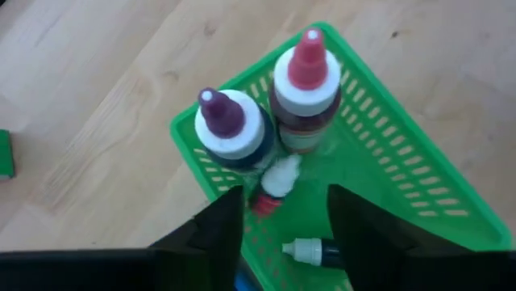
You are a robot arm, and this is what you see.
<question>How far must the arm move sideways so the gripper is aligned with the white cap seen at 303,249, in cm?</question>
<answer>Right: 1.8cm</answer>
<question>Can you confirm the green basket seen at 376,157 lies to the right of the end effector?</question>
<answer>Yes</answer>
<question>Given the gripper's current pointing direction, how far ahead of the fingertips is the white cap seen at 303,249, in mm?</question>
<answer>39mm</answer>
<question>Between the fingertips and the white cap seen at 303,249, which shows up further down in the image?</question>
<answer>The white cap seen at 303,249</answer>
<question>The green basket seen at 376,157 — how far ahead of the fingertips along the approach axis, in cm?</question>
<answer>6.9cm</answer>
